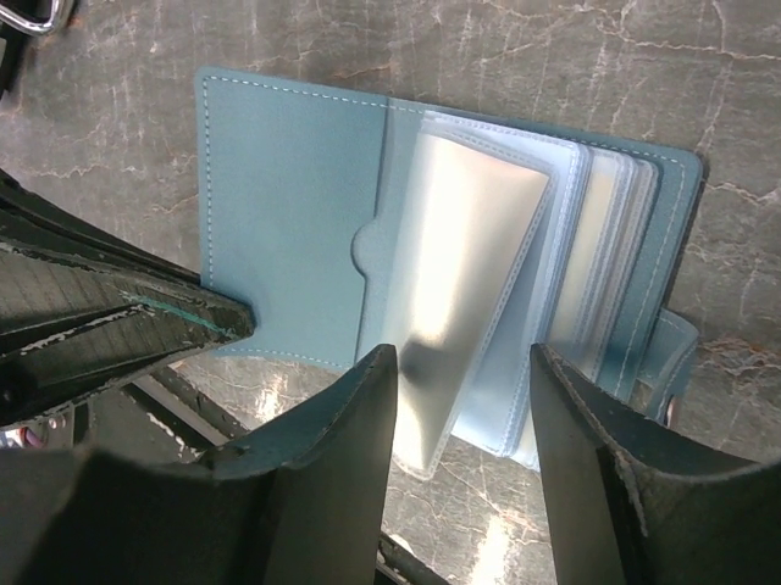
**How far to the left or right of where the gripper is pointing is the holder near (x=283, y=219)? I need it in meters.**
0.062 metres left to line up with the holder near (x=283, y=219).

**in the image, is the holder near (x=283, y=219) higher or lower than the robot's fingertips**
The holder near (x=283, y=219) is higher in the image.

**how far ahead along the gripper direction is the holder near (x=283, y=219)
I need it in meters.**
Close to 0.052 metres.

